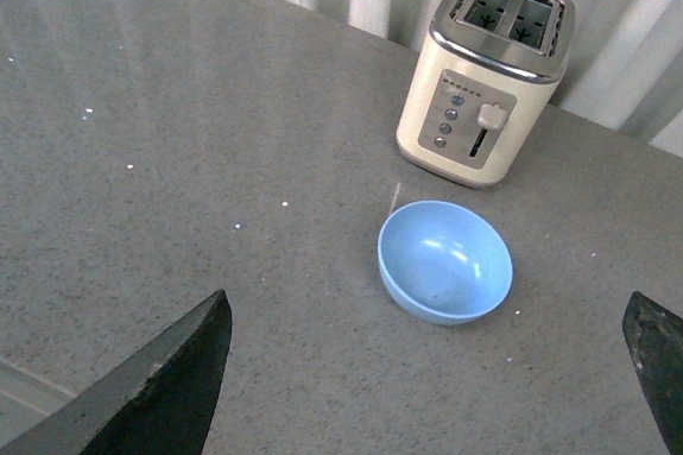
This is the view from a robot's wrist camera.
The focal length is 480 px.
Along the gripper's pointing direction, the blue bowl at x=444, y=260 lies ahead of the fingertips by 33.6 cm.
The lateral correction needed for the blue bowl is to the right.
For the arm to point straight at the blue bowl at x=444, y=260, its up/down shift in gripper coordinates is 23.4 cm down.
